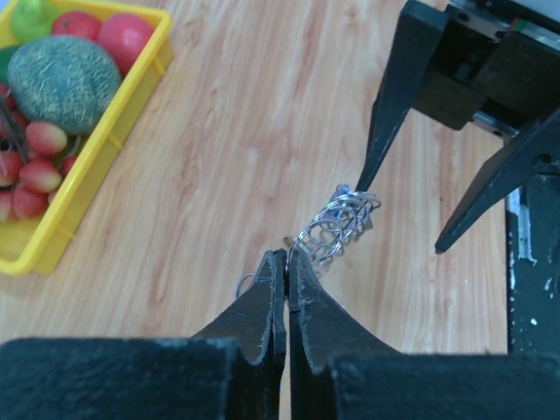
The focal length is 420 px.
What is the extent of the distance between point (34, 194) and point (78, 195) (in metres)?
0.044

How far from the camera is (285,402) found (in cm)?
7.3

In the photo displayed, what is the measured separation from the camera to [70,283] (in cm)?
47.6

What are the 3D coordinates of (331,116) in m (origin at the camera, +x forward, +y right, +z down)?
(0.532, 0.065, -0.118)

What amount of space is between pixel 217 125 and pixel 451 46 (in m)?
0.367

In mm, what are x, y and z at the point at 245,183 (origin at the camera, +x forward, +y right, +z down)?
(504, -40, -31)

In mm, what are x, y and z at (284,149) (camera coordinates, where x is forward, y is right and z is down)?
(519, 6, -74)

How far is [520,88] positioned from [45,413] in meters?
0.239

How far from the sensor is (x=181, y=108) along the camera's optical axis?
56.4 centimetres

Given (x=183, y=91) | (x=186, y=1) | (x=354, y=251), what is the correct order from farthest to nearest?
(x=186, y=1)
(x=183, y=91)
(x=354, y=251)

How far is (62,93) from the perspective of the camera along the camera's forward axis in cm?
46.3

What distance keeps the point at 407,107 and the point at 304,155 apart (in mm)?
288

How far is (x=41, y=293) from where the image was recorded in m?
0.475

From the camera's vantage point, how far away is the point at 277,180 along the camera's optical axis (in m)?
0.501

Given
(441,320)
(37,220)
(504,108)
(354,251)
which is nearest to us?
(504,108)

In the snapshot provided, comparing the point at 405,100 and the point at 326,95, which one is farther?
the point at 326,95

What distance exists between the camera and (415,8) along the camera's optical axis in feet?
0.632

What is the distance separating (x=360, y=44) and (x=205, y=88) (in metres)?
0.221

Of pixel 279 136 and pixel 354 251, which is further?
pixel 279 136

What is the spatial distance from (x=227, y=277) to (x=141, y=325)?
10.2 centimetres

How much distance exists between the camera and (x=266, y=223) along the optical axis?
0.479m

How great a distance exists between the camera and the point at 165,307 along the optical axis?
0.452 metres

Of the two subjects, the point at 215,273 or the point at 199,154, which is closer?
the point at 215,273
